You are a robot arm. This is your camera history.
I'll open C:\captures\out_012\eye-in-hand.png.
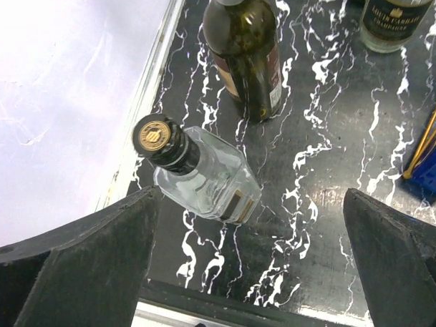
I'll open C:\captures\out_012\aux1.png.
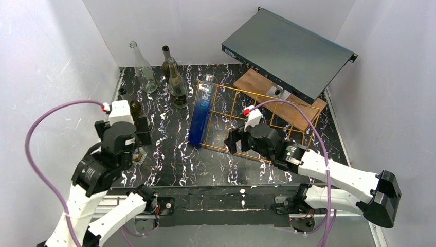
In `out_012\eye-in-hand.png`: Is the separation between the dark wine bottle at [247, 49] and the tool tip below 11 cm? Nope
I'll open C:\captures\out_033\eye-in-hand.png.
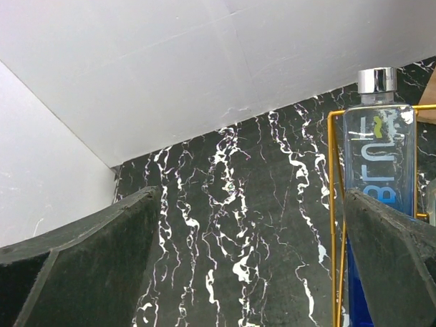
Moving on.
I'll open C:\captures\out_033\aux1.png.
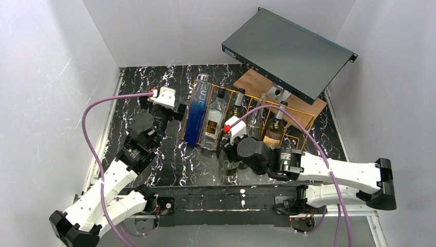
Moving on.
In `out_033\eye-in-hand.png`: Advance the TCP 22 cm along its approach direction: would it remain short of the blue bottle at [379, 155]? Nope
